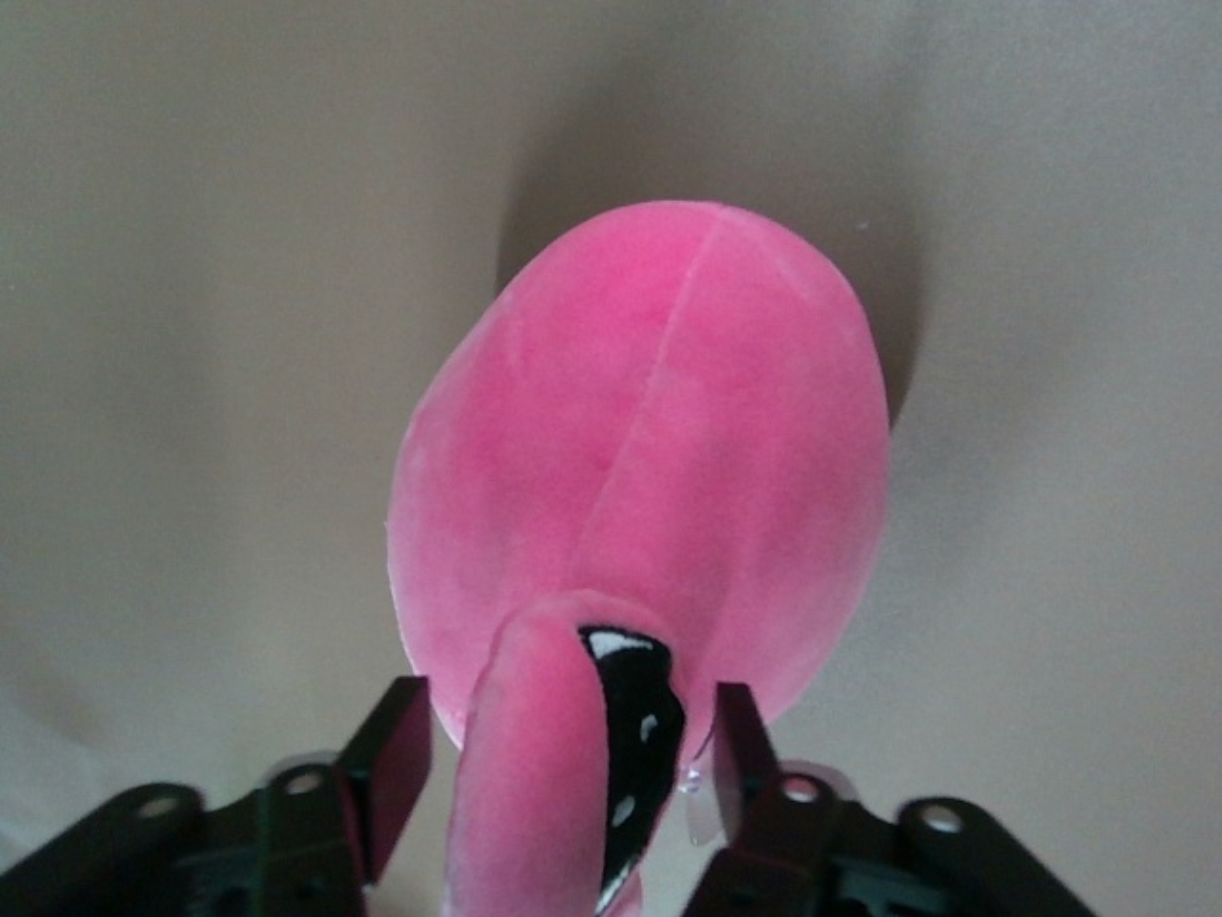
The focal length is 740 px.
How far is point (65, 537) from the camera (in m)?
0.458
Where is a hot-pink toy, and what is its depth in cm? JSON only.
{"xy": [638, 495], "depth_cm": 14.5}
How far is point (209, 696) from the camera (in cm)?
47.9
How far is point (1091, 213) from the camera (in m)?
0.186
